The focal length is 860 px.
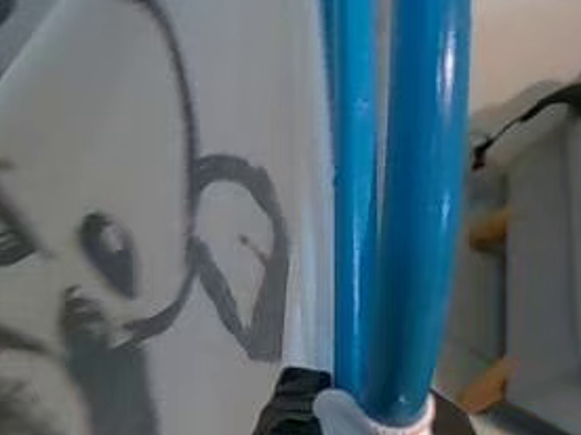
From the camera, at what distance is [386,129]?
0.07 meters

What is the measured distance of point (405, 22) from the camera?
0.216 feet

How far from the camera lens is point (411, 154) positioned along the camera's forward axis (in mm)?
65

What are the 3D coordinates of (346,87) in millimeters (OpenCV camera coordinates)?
(8, -18, 119)

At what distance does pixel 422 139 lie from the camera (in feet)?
0.21

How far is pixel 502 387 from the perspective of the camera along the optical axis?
106.6cm

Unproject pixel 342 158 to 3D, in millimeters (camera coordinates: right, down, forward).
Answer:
(7, -8, 113)

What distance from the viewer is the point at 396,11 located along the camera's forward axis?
0.217 ft

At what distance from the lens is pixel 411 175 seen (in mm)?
65

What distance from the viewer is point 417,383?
0.232ft

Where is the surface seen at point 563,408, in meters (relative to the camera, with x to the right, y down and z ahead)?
(0.319, 0.225, 0.988)

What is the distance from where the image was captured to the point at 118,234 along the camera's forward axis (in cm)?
24.6
